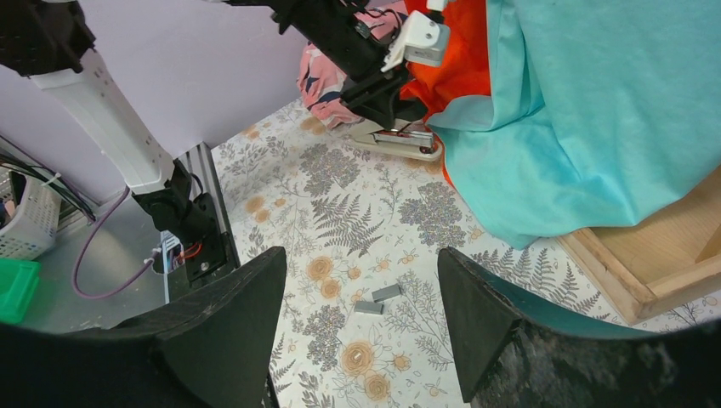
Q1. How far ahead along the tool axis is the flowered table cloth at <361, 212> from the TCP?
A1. 28.6 centimetres

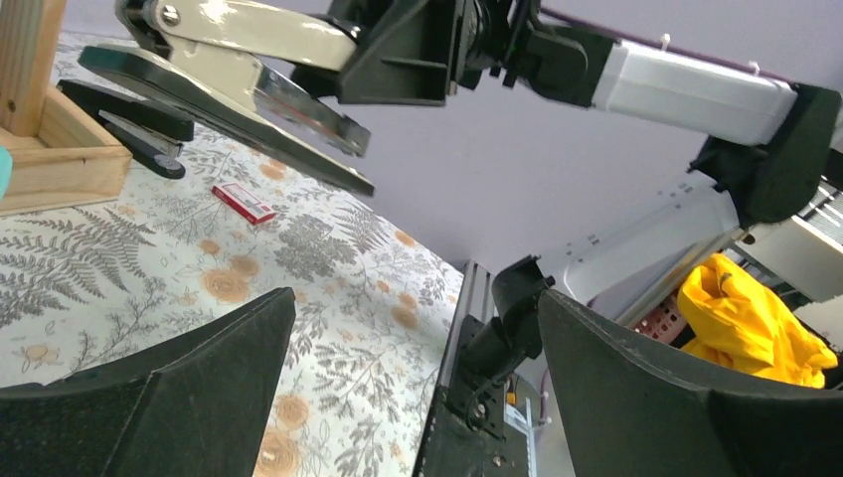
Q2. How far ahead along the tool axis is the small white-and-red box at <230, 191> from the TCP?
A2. 30.2 centimetres

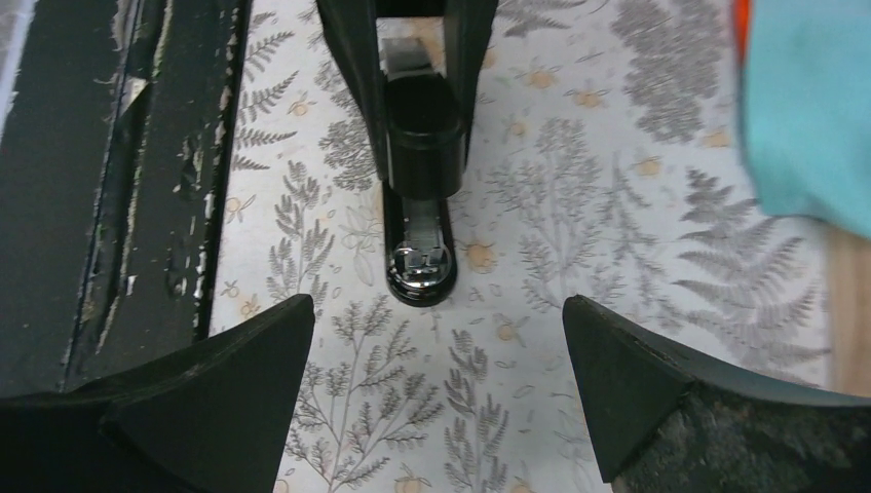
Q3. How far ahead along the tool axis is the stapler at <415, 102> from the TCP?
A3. 6.3 centimetres

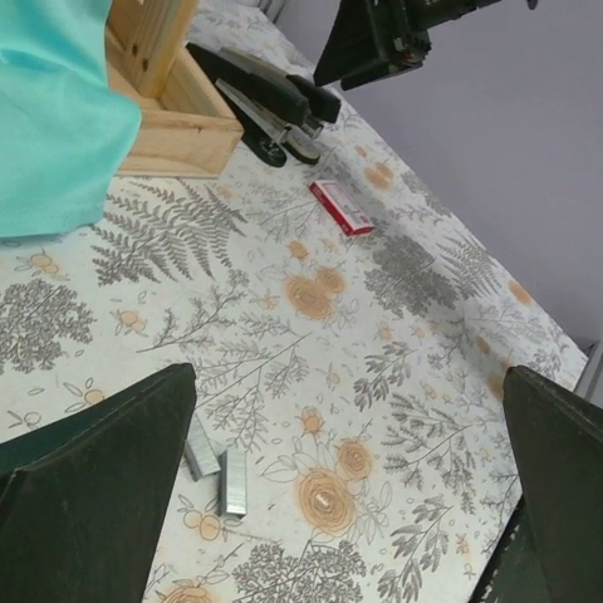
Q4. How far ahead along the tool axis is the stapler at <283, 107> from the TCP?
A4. 39.8 centimetres

